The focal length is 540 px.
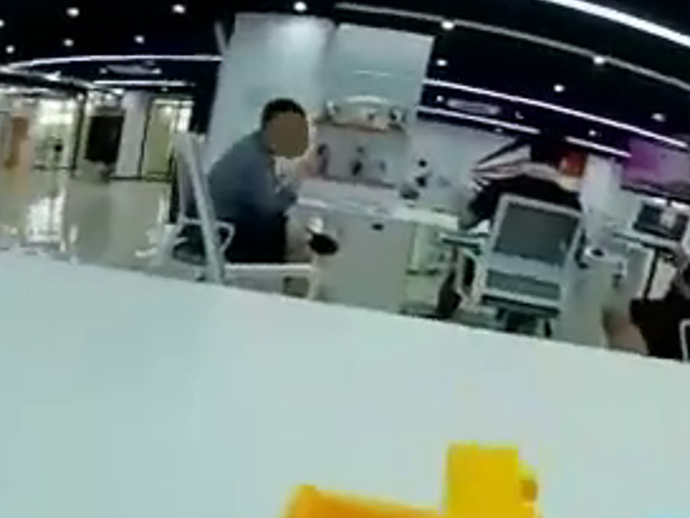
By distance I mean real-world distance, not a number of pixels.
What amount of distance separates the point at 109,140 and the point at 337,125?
102.46 inches

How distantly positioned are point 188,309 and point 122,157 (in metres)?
4.738

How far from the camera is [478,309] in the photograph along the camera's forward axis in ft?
8.258

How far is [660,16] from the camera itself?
3.114 meters

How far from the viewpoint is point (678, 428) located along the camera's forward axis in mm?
526

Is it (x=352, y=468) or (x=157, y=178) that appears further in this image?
(x=157, y=178)

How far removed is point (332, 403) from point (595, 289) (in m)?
2.567

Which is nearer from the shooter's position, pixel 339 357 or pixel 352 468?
pixel 352 468

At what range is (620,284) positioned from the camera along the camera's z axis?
2.774 meters

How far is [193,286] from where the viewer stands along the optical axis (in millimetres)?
894

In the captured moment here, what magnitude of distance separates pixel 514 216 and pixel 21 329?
2.167 meters

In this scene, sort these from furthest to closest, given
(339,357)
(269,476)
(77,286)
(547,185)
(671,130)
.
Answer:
(671,130)
(547,185)
(77,286)
(339,357)
(269,476)

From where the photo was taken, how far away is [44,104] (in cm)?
481.6

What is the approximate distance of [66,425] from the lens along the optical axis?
40.1cm

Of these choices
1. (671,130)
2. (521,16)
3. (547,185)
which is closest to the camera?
(547,185)

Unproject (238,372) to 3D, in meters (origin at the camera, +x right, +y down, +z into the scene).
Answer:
(-0.119, 0.120, 0.569)

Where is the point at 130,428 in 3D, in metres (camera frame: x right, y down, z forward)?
(-0.191, 0.136, 0.418)

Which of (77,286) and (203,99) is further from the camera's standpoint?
(203,99)

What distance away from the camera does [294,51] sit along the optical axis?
15.363ft

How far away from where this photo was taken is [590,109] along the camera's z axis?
15.544ft

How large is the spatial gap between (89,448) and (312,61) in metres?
4.678

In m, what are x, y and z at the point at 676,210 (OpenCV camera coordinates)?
(1.868, -0.325, 2.628)

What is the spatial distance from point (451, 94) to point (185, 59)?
2.611 meters
